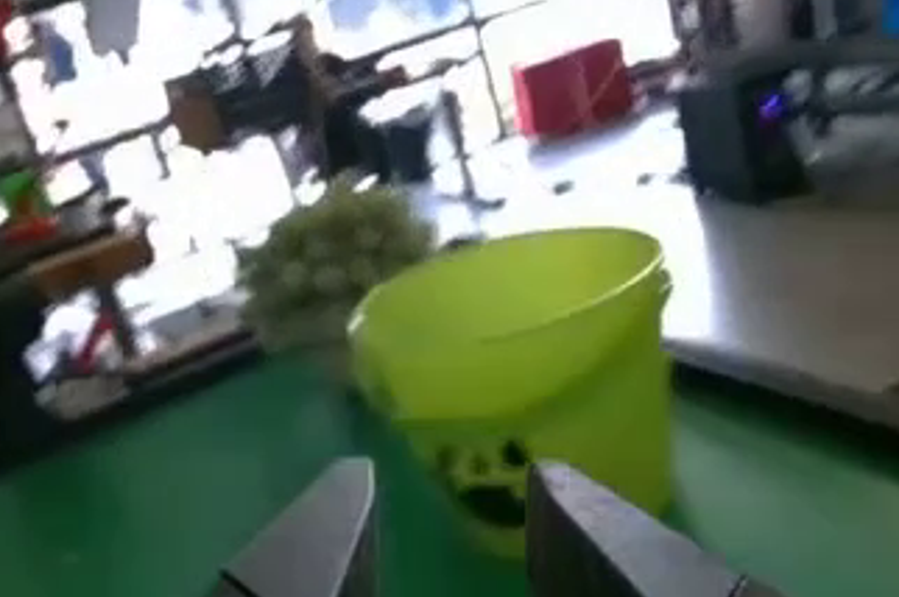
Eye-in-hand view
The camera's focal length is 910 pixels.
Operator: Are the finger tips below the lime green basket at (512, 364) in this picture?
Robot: Yes.
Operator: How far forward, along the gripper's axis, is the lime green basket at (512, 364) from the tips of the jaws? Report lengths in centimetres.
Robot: About 20.7cm, forward only.
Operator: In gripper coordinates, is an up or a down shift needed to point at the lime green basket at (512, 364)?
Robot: To aim directly at the lime green basket at (512, 364), the end effector must shift, in its own frame, down.
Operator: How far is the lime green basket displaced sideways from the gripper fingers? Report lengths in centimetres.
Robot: 3.5cm right to line up with the lime green basket.
